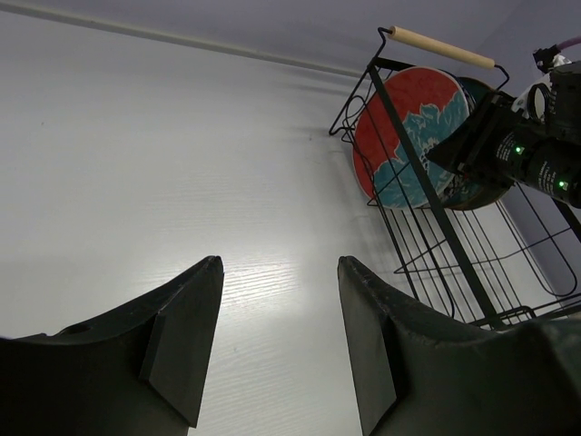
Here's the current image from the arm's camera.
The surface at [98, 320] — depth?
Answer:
82 mm, roughly.
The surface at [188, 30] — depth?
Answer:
619 mm, roughly.
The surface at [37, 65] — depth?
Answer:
450 mm, roughly.
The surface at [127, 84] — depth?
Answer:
498 mm, roughly.
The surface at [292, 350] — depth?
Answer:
409 mm, roughly.
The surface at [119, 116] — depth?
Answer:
465 mm, roughly.
